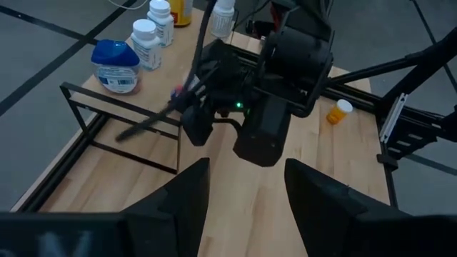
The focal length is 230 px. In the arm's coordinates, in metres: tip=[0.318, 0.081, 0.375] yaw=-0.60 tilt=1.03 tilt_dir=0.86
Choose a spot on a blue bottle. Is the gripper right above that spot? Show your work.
Blue bottle: at (115, 59)
Going straight down, the gripper lands: below the image
Gap right in the image ≈ -0.163 m
Gap up in the image ≈ 0.249 m
Image right, in the arm's axes = (cos(yaw), sin(yaw)) = (cos(-0.60), sin(-0.60)) = (0.825, -0.565)
Image up, in the arm's axes = (-sin(yaw), cos(yaw)) = (0.565, 0.825)
Move = gap right × image right + gap up × image up = -0.163 × (0.825, -0.565) + 0.249 × (0.565, 0.825) = (0.006, 0.298) m
New position = tip + move = (0.318, 0.081) + (0.006, 0.298) = (0.324, 0.379) m
Length of the move = √(0.006² + 0.298²) = 0.298 m
Lined up (within 0.02 m)? 0.298 ≥ 0.02, so no
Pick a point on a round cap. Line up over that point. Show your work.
Round cap: at (143, 25)
Going straight down, the gripper lands: below the image
Gap right in the image ≈ -0.142 m
Gap up in the image ≈ 0.344 m
Image right, in the arm's axes = (cos(yaw), sin(yaw)) = (cos(-0.60), sin(-0.60)) = (0.825, -0.565)
Image up, in the arm's axes = (-sin(yaw), cos(yaw)) = (0.565, 0.825)
Move = gap right × image right + gap up × image up = -0.142 × (0.825, -0.565) + 0.344 × (0.565, 0.825) = (0.077, 0.364) m
New position = tip + move = (0.318, 0.081) + (0.077, 0.364) = (0.395, 0.445) m
Length of the move = √(0.077² + 0.364²) = 0.372 m
Lined up before the move (within 0.02 m)? 0.372 ≥ 0.02, so no
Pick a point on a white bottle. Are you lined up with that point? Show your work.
White bottle: at (145, 39)
Going straight down, the gripper lands: below the image
Gap right in the image ≈ -0.138 m
Gap up in the image ≈ 0.330 m
Image right, in the arm's axes = (cos(yaw), sin(yaw)) = (cos(-0.60), sin(-0.60)) = (0.825, -0.565)
Image up, in the arm's axes = (-sin(yaw), cos(yaw)) = (0.565, 0.825)
Move = gap right × image right + gap up × image up = -0.138 × (0.825, -0.565) + 0.330 × (0.565, 0.825) = (0.073, 0.350) m
New position = tip + move = (0.318, 0.081) + (0.073, 0.350) = (0.391, 0.431) m
Length of the move = √(0.073² + 0.350²) = 0.358 m
Lined up (within 0.02 m)? 0.358 ≥ 0.02, so no
